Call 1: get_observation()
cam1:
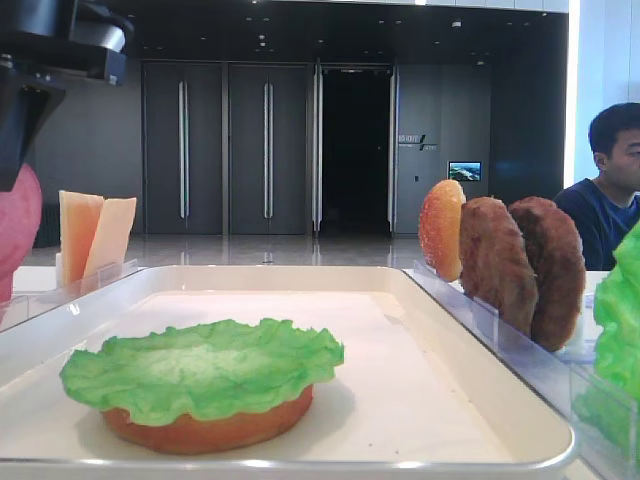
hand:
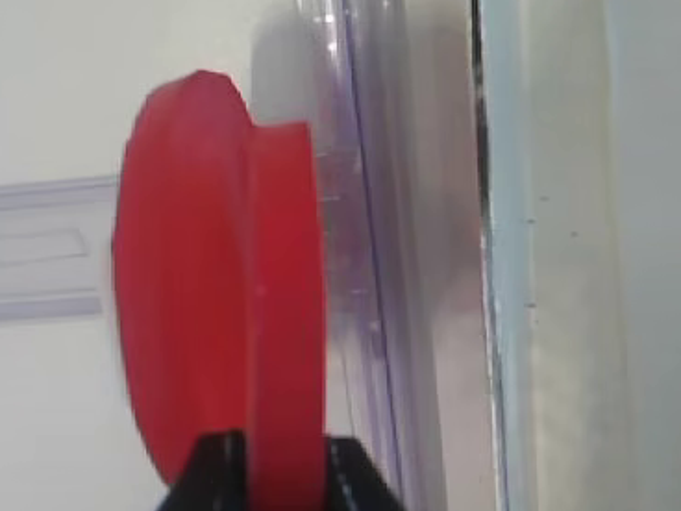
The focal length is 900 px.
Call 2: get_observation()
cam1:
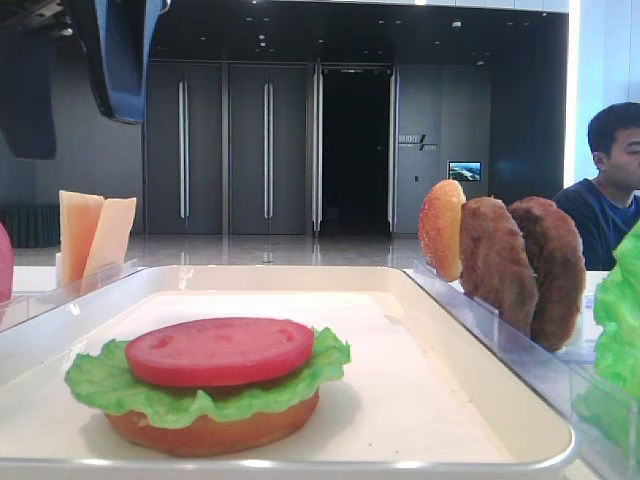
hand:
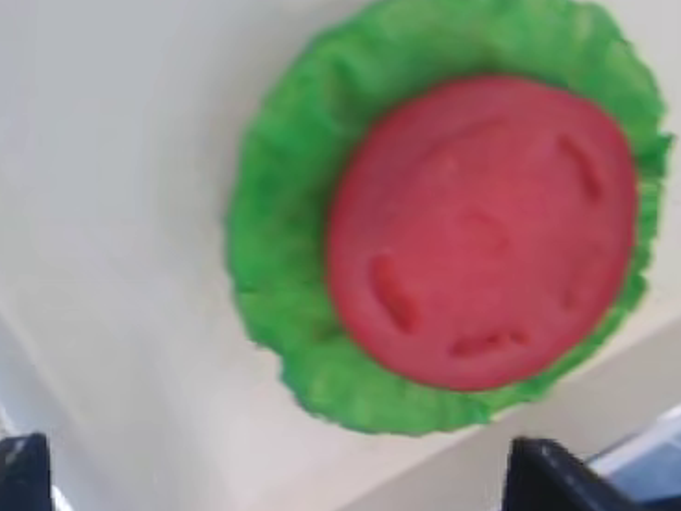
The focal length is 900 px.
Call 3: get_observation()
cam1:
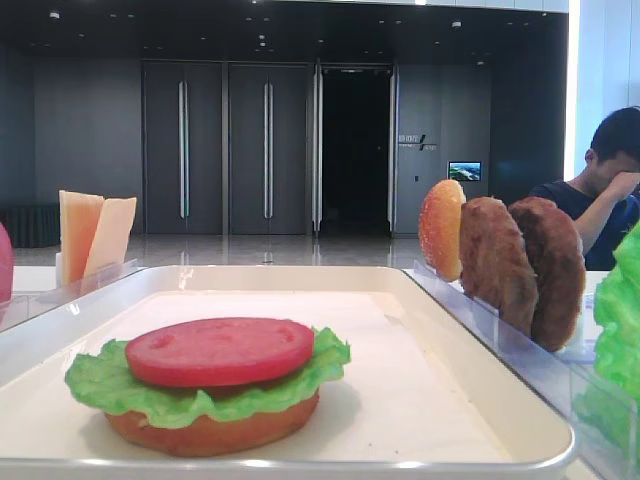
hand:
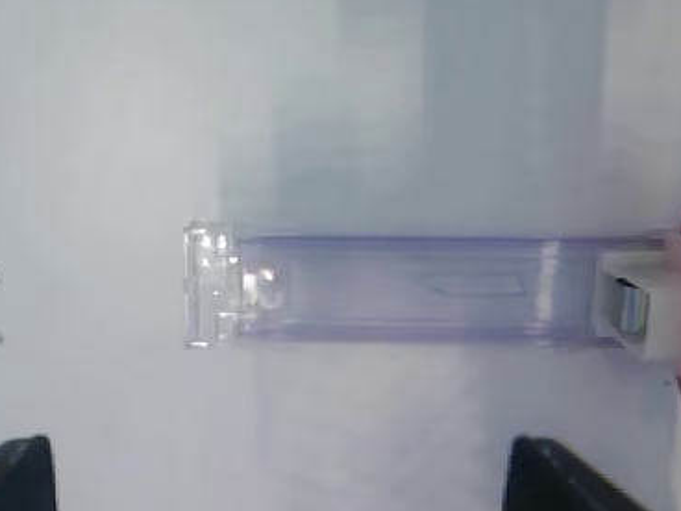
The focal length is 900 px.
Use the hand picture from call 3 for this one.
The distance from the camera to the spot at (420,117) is 27.5 centimeters.
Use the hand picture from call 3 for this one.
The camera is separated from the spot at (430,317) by 28.8 centimeters.
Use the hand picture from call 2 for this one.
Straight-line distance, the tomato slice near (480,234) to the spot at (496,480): 10.0 centimeters.
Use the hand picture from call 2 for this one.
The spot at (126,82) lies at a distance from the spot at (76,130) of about 1.7 centimeters.
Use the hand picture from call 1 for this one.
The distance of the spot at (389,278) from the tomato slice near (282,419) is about 11.8 centimeters.
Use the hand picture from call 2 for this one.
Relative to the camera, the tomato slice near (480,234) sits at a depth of 21.4 centimeters.
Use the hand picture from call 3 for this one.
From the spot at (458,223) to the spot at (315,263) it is 4.6 centimeters.
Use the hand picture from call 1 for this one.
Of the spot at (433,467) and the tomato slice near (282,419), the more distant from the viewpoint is the spot at (433,467).
